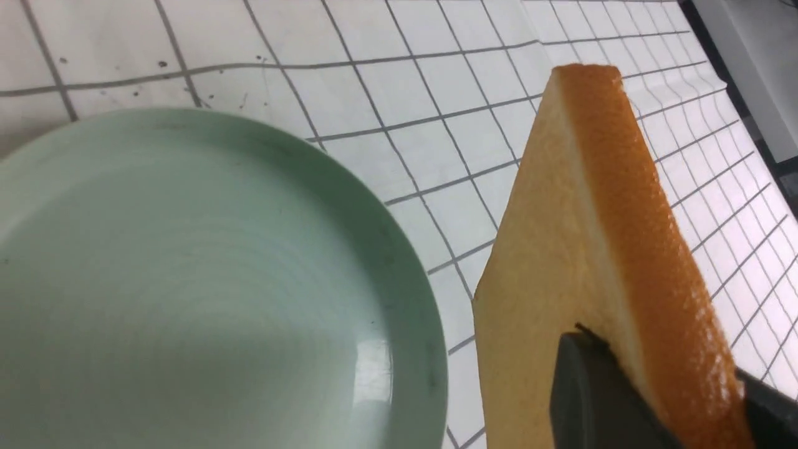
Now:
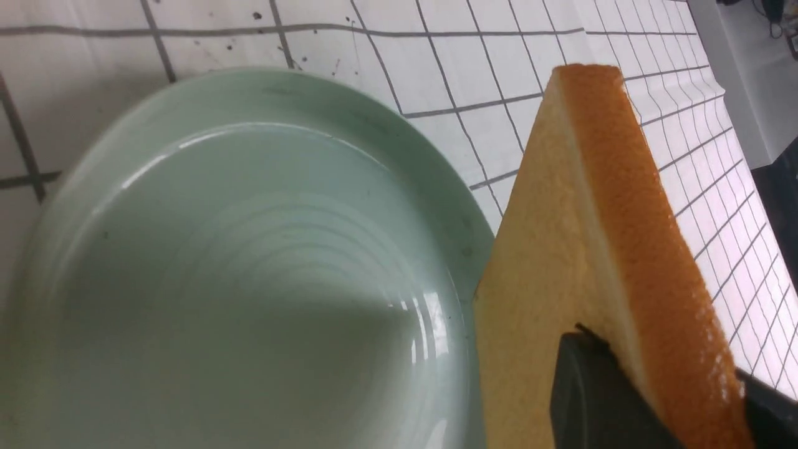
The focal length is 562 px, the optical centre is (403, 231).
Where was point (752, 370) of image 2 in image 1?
[767, 369]
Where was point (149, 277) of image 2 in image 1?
[42, 296]
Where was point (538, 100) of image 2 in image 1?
[485, 111]
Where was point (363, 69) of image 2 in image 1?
[274, 100]
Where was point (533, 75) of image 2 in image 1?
[477, 90]
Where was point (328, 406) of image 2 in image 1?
[228, 408]
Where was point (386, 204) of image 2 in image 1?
[298, 220]
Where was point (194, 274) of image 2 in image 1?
[87, 292]
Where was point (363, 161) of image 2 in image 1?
[272, 183]
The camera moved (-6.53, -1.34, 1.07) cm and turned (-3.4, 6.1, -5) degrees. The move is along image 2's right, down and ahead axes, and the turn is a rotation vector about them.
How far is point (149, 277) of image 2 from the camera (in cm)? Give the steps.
In image 1: (42, 296)
Lens distortion: small
With the camera's turn undone = (42, 296) rotated by (3.4, -6.1, 5) degrees = (-51, 229)
Shift in x = -51 - 149 = -200 px
Pixels from centre = -51 - 403 = -454 px
Depth = (focal length * move right - pixels from centre * move ahead) / shift = (562 * (-6.53) - (-454) * 1.07) / (-200) = (-3669.86 - (-485.78)) / (-200) = -3184.08 / (-200) = 15.9 cm
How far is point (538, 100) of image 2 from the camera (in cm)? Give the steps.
In image 1: (485, 111)
Lens distortion: small
With the camera's turn undone = (485, 111) rotated by (3.4, -6.1, 5) degrees = (437, 82)
Shift in x = 437 - 538 = -101 px
Pixels from centre = 437 - 403 = 34 px
Depth = (focal length * move right - pixels from centre * move ahead) / shift = (562 * (-6.53) - 34 * 1.07) / (-101) = (-3669.86 - 36.38) / (-101) = -3706.24 / (-101) = 36.7 cm
